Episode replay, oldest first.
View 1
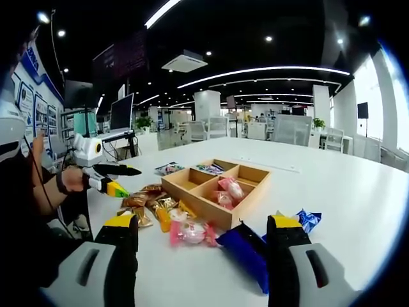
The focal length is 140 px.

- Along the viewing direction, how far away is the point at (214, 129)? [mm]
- 2976 millimeters.
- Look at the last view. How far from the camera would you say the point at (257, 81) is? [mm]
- 4597 millimeters.
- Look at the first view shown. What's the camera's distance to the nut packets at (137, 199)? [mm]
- 273 millimeters.
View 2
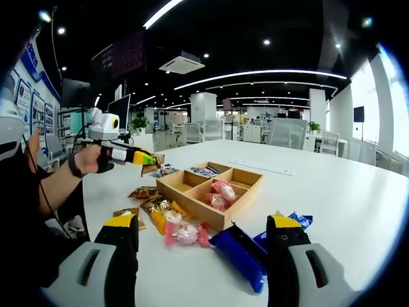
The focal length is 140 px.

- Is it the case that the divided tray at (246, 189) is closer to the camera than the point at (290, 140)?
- Yes.
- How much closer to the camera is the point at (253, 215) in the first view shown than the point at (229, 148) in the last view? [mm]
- 652 millimeters.
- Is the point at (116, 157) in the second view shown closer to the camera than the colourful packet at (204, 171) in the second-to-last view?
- Yes.
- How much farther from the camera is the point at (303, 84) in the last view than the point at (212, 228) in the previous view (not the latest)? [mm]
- 3194 millimeters.
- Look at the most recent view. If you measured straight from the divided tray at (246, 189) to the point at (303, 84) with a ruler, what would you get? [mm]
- 5506 millimeters.
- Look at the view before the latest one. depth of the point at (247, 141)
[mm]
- 1027 millimeters.
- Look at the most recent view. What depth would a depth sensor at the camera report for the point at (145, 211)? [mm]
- 260 millimeters.
